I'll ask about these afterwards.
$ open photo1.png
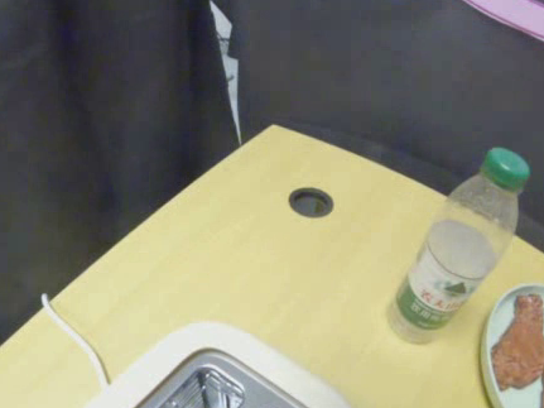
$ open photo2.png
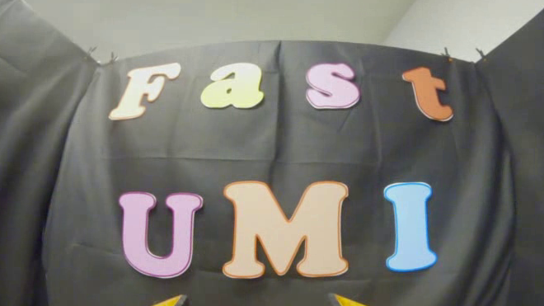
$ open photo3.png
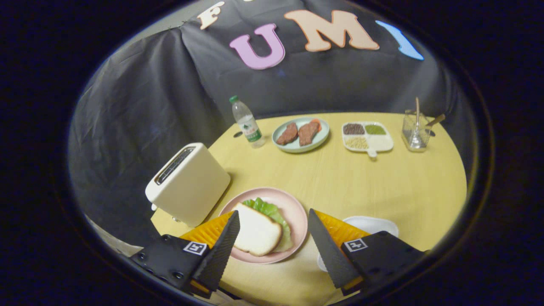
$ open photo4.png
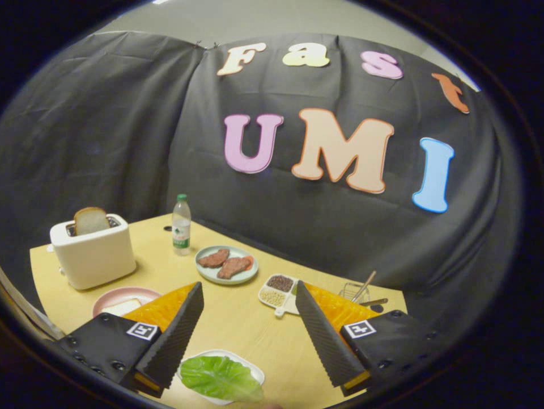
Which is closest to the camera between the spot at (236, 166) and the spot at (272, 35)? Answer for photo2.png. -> spot at (236, 166)
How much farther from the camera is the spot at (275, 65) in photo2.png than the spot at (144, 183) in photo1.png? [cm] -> 25.5
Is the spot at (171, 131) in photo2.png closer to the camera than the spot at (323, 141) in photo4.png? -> No
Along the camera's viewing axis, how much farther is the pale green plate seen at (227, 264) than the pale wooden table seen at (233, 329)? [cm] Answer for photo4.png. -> 23.2
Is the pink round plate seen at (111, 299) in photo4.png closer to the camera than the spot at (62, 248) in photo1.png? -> Yes
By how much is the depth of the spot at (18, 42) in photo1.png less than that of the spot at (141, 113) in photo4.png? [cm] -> 26.0
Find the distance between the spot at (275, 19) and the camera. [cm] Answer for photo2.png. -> 161.2
